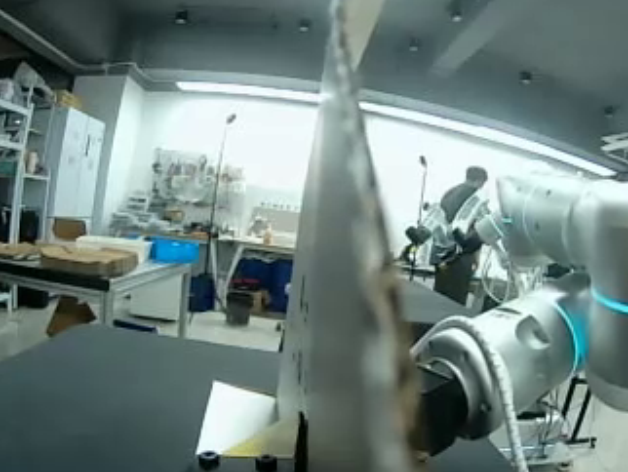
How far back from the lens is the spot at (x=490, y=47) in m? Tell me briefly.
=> About 3.88m.
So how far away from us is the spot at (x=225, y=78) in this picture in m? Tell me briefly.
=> Its depth is about 4.30m.
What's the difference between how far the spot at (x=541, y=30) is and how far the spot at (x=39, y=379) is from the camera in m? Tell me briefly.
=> The spot at (x=541, y=30) is 2.76m farther back.
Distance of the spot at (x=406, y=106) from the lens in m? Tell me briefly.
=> About 4.59m.
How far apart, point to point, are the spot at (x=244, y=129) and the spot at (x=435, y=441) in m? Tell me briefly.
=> That's roughly 4.83m.
